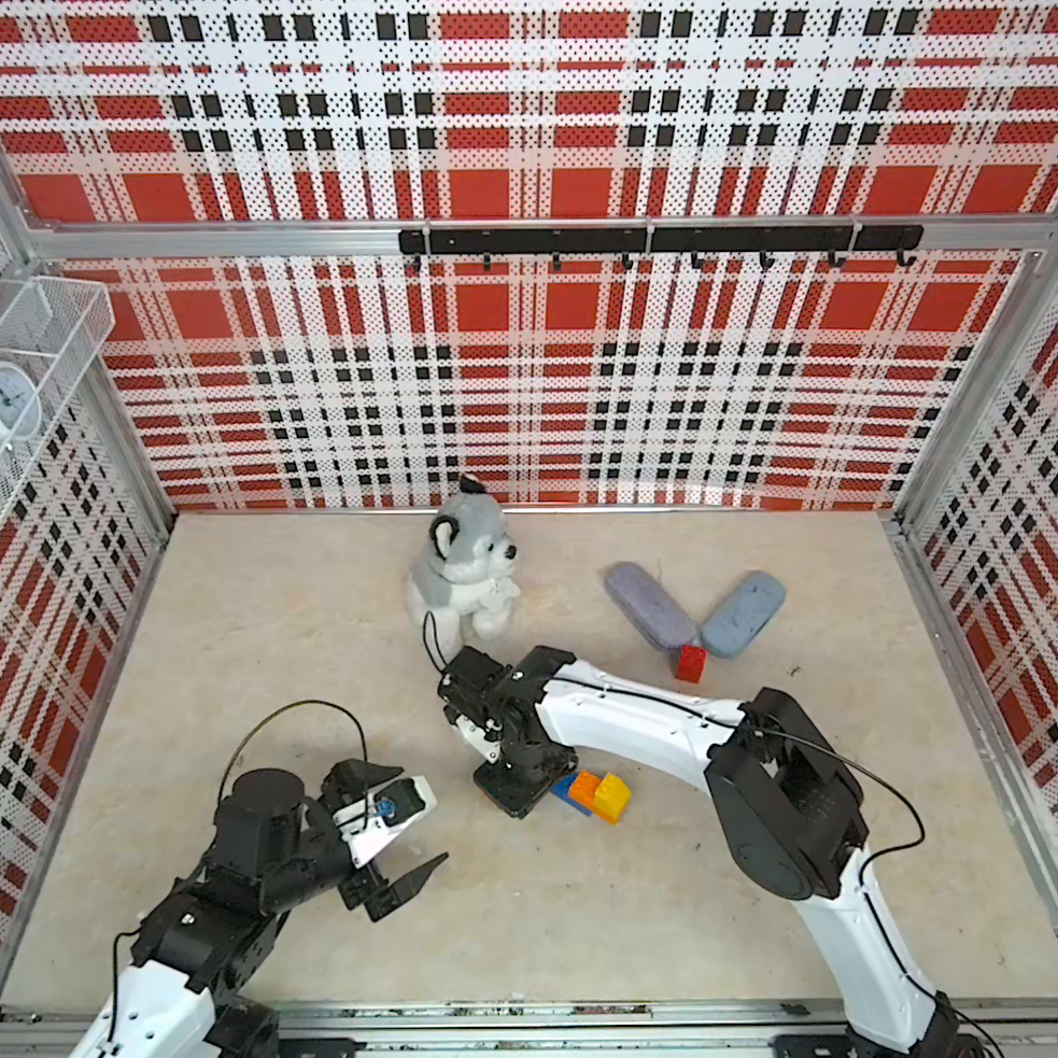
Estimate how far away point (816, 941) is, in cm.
61.2
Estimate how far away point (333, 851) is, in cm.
68.7
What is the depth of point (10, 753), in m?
0.896
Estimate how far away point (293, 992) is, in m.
0.799
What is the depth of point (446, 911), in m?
0.858
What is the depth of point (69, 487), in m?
1.030
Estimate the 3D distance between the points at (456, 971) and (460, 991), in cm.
2.0
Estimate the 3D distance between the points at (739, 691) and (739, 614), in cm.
10.6
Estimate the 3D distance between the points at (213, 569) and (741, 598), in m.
0.774
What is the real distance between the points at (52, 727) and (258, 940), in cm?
55.3
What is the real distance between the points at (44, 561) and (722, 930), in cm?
90.2
